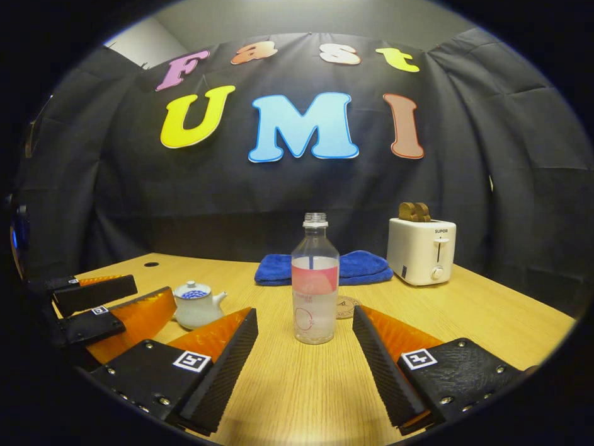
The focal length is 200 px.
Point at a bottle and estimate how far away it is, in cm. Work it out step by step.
Position in the image: (315, 255)
Opposite edges: (291, 278), (338, 278)
Apparent size = 338 − 291 = 47 px
Real size ≈ 5.3 cm
Distance from the camera = focal length × real size ÷ apparent size = 200 × 5.3 ÷ 47 = 22.6 cm
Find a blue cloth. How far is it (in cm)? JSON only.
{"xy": [365, 268], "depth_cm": 45.9}
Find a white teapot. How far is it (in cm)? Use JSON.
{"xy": [199, 311], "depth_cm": 23.5}
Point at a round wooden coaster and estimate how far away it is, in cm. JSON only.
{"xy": [345, 303], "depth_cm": 35.1}
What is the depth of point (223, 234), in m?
0.63
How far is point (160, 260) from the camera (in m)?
0.59
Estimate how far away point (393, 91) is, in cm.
57.0
